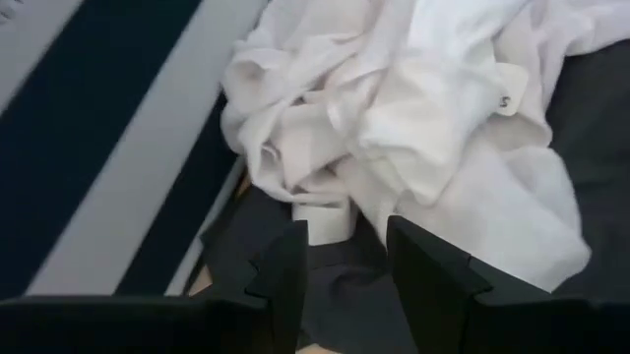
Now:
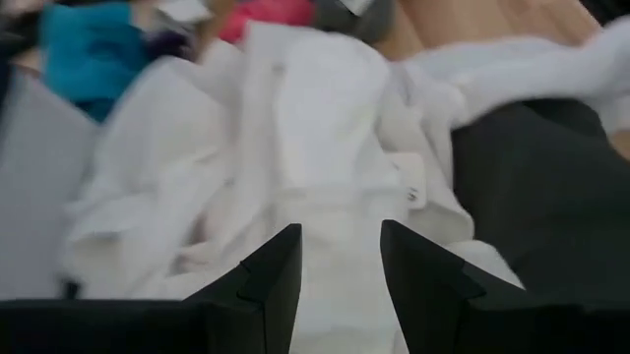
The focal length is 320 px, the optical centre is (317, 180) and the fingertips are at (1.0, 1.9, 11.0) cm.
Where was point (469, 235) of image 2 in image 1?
[544, 144]
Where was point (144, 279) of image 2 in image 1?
[272, 104]
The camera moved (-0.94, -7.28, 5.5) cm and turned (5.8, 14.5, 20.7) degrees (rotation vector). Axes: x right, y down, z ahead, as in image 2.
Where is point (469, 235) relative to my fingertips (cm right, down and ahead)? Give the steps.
In image 1: (544, 144)
Lens distortion: small
Without the rotation = (544, 144) rotated by (-5.8, -14.5, -20.7) degrees = (421, 124)
Disparity in y = 124 - 235 = -111 px
Pixels from centre = 124 - 180 = -56 px
Depth = (focal length · move down - pixels from centre · move ahead) / disparity = (320 · (-7.28) - (-56) · 5.5) / (-111) = (-2329.6 - (-308)) / (-111) = -2021.6 / (-111) = 18.2 cm
Right of the camera = (x - centre x) · depth / focal length = (469 - 317) · 18.2 / 320 = 8.6 cm
Down from the camera = (y - centre y) · depth / focal length = (235 - 180) · 18.2 / 320 = 3.1 cm
Offset = (right, down, depth) - fingertips = (8.6, 3.1, 18.2) - (1.0, 1.9, 11.0) = (7.6, 1.2, 7.2) cm
Between the fingers? no
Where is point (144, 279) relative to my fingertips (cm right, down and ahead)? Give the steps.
In image 1: (272, 104)
Lens distortion: small
Without the rotation = (272, 104) rotated by (-5.8, -14.5, -20.7) degrees = (167, 169)
Disparity in y = 169 - 279 = -110 px
Pixels from centre = 169 - 180 = -11 px
Depth = (focal length · move down - pixels from centre · move ahead) / disparity = (320 · (-7.28) - (-11) · 5.5) / (-110) = (-2329.6 - (-60.5)) / (-110) = -2269.1 / (-110) = 20.6 cm
Right of the camera ≈ -11.3 cm
Down from the camera ≈ 6.5 cm
Offset = (right, down, depth) - fingertips = (-11.3, 6.5, 20.6) - (1.0, 1.9, 11.0) = (-12.3, 4.6, 9.6) cm
Between the fingers? no
